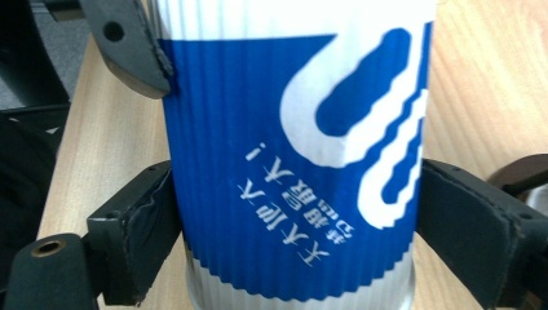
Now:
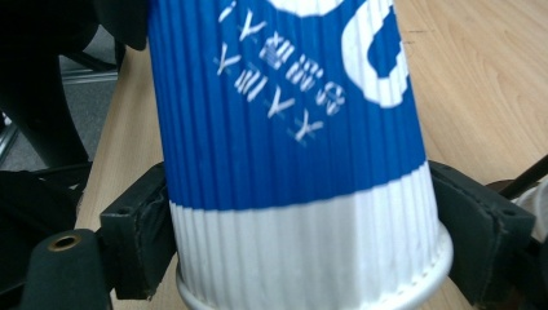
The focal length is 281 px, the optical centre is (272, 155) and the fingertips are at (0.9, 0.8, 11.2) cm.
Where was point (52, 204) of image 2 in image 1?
[27, 150]
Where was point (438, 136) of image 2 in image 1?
[469, 99]
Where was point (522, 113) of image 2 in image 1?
out of view
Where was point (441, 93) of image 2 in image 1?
[475, 50]
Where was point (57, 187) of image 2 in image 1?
[33, 131]
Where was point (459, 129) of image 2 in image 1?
[493, 93]
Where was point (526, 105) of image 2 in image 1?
out of view
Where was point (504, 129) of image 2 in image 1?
[543, 96]
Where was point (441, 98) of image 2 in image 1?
[475, 56]
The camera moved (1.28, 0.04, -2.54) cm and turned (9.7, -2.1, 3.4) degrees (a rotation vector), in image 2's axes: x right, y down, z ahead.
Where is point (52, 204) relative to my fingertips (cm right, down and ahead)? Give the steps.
In image 1: (27, 150)
Lens distortion: small
Corrected for the turn = (27, 150) rotated by (-9.7, 2.1, -3.4) degrees = (43, 211)
Parallax in x = 43 - 52 = -9 px, too small to triangulate
Depth ≈ 24.2 cm
Right of the camera ≈ -19.2 cm
Down from the camera ≈ 4.3 cm
Offset = (right, down, depth) - fingertips = (-19.2, 4.3, 24.2) - (0.9, 0.8, 11.2) = (-20.1, 3.5, 13.0) cm
Between the fingers? no
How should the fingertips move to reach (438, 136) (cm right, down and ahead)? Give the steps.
In image 1: (469, 99)
Lens distortion: small
Corrected for the turn = (469, 99) rotated by (-9.7, 2.1, -3.4) degrees = (478, 135)
Parallax in x = 478 - 438 = 40 px
Pixels from centre = 478 - 272 = 206 px
Depth = (focal length × move right - pixels from centre × move ahead) / parallax = (281 × 1.28 - 206 × (-2.54)) / 40 = (359.68 - (-523.24)) / 40 = 882.92 / 40 = 22.1 cm
Right of the camera = (x - centre x) × depth / focal length = (438 - 272) × 22.1 / 281 = 13.1 cm
Down from the camera = (y - centre y) × depth / focal length = (136 - 155) × 22.1 / 281 = -1.5 cm
Offset = (right, down, depth) - fingertips = (13.1, -1.5, 22.1) - (0.9, 0.8, 11.2) = (12.2, -2.3, 10.9) cm
Between the fingers? no
